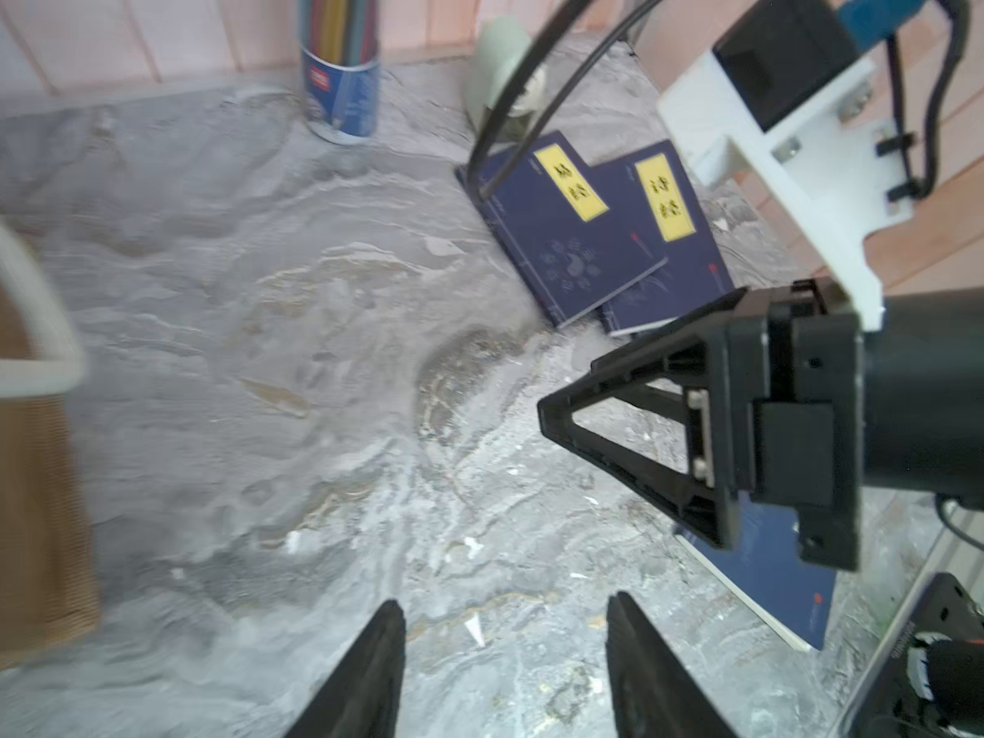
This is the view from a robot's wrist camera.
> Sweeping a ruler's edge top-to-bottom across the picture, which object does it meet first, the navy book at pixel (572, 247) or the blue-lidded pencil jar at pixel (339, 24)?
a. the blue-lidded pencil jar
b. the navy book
a
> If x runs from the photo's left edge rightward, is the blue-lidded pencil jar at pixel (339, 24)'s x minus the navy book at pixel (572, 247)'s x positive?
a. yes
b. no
b
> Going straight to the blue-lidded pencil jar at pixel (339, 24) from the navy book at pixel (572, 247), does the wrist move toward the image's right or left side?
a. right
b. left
b
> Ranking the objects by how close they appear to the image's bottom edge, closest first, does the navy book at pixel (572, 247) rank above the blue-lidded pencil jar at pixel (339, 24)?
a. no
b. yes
b
